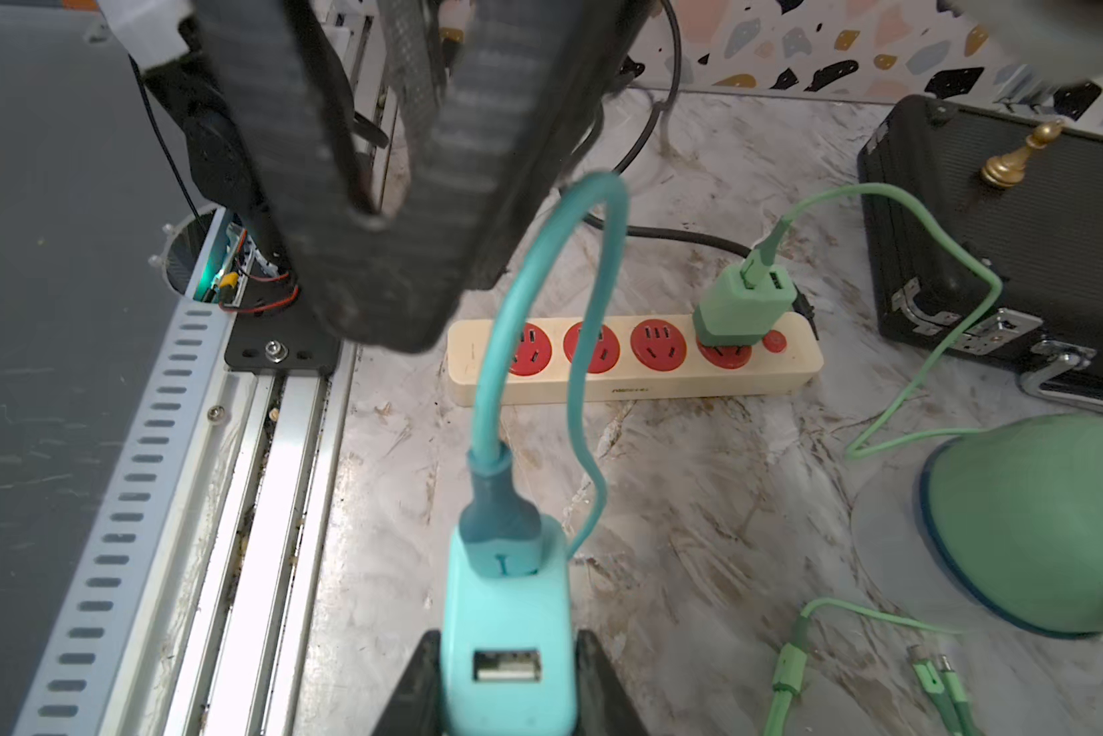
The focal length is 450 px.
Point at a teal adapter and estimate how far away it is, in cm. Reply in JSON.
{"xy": [507, 658], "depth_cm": 8.3}
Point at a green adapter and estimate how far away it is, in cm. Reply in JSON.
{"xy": [752, 293], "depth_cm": 25.4}
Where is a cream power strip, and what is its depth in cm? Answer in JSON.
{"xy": [649, 360], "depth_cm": 28.6}
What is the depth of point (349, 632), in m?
0.240
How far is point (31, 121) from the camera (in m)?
0.387
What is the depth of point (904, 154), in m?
0.356
